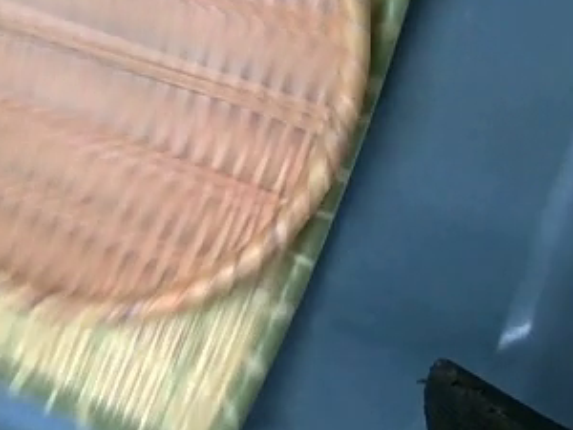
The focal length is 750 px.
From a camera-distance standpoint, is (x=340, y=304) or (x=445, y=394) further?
(x=340, y=304)

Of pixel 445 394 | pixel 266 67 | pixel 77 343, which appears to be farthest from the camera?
pixel 77 343

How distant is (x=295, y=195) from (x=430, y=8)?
7.6cm

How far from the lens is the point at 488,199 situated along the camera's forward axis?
250mm

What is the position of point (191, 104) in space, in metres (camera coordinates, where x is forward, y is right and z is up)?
(0.239, -0.030, 0.035)

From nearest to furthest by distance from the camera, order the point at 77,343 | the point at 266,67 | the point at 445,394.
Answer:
the point at 445,394
the point at 266,67
the point at 77,343

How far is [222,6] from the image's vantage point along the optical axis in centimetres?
23.7

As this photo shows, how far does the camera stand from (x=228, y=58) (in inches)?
9.33

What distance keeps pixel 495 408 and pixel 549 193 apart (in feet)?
0.48

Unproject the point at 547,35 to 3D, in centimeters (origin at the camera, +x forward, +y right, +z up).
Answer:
(24.5, 8.1, 5.6)

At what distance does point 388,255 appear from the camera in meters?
0.26

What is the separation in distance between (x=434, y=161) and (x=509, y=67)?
3.7 cm

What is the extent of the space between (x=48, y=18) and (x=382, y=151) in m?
0.12

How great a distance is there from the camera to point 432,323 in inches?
10.01

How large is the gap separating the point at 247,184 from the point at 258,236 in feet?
0.06

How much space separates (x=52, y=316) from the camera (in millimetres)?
251

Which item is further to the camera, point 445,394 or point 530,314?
point 530,314

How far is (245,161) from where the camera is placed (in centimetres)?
23.8

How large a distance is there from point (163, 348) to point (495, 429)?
0.17 m

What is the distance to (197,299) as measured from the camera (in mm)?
242

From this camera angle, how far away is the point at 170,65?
0.788 ft

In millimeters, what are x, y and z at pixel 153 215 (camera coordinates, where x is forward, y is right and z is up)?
(243, -43, 0)
